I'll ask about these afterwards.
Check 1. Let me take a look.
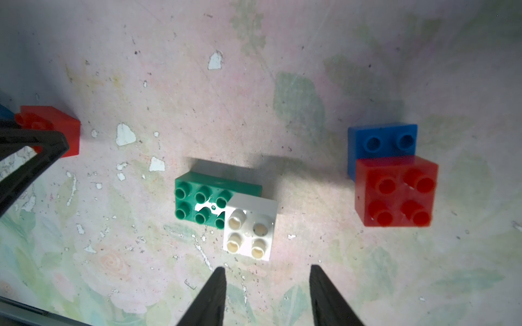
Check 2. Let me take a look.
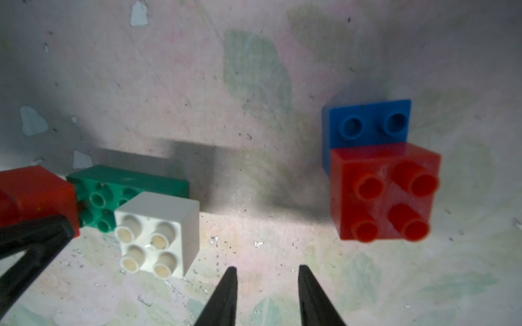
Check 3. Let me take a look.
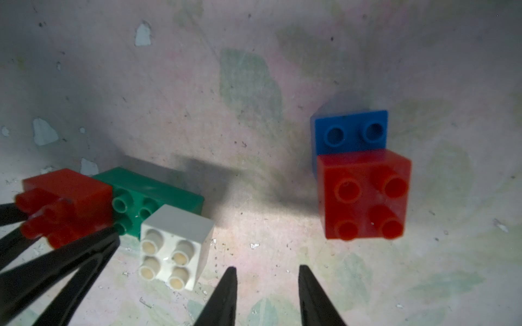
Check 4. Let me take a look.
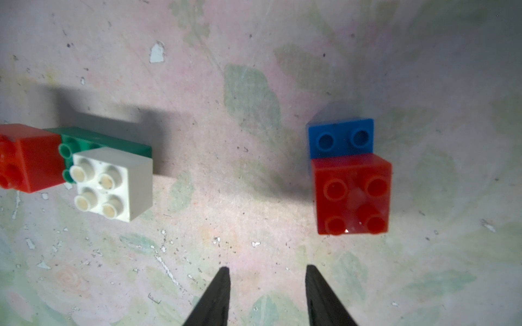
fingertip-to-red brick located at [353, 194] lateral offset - right 3.9cm
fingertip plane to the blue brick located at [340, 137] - 2.6cm
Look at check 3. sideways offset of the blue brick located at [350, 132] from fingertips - right 3.9cm
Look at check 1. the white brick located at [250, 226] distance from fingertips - 2.4cm
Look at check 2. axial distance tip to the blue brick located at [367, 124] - 1.3cm
